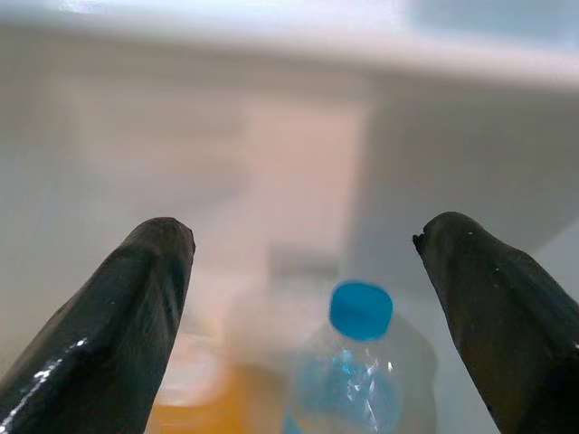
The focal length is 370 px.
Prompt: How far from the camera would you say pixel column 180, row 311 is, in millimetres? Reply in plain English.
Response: In this image, the depth of pixel column 180, row 311 is roughly 86 millimetres.

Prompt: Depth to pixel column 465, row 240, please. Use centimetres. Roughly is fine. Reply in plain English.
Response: Measured from the camera, pixel column 465, row 240 is 8 centimetres away.

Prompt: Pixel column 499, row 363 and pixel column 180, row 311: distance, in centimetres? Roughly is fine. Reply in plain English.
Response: The vector from pixel column 499, row 363 to pixel column 180, row 311 has a length of 7 centimetres.

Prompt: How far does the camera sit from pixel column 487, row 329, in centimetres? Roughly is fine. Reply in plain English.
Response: The estimated depth of pixel column 487, row 329 from the camera is 7 centimetres.

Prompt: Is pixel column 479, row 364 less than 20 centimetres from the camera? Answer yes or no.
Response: Yes

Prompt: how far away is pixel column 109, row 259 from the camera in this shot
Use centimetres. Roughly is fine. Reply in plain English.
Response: Pixel column 109, row 259 is at a depth of 7 centimetres.

